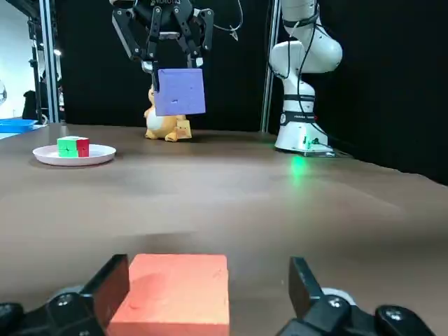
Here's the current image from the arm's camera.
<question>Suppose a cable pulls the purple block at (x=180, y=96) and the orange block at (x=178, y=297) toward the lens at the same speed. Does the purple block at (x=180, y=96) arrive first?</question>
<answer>no</answer>
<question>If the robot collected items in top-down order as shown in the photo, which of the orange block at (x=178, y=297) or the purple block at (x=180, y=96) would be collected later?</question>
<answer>the orange block</answer>
